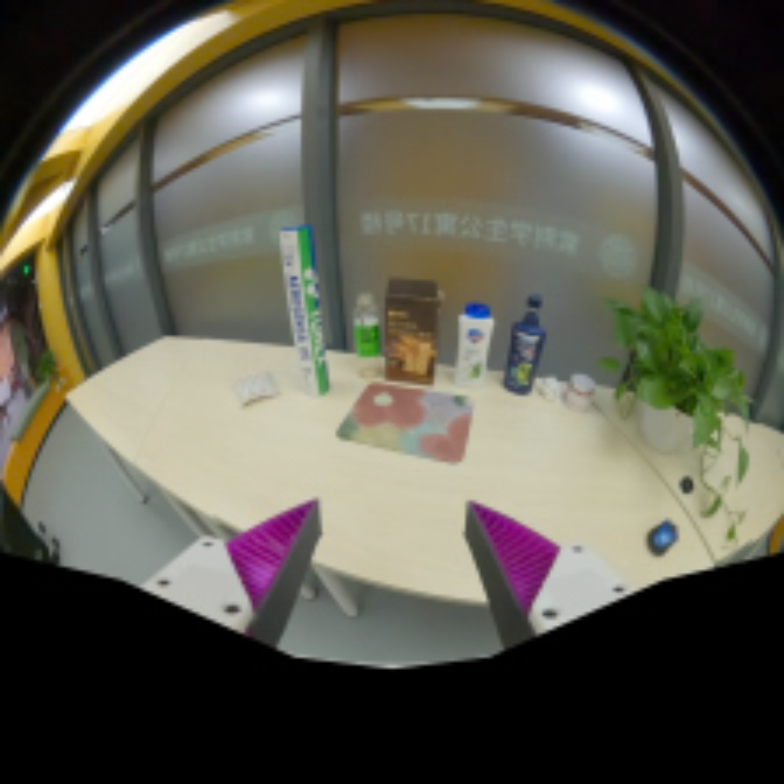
quick one: does the dark blue bottle at (526, 344) move right or left to get to the tall green-and-white box at (302, 306)?
Answer: Left
Considering the gripper fingers open to 0.05 m, is the brown carton at (411, 330) narrow enough to fit between them? Yes or no?
Answer: No
In the wrist camera image, does the white bottle at (474, 341) need to be moved right or left to be at the tall green-and-white box at (302, 306)?
Answer: Left
Toward which side of the frame must the small green bottle at (365, 334) be moved to get to the dark blue bottle at (526, 344)? Say left or right.
Answer: Right
From the brown carton at (411, 330), in which camera directions and by how much does the small green bottle at (365, 334) lie? Left/right, up/down, forward/back please. (Unit: meters) Roughly is fine.
Answer: 0.10 m to the left, 0.00 m down, 0.03 m forward
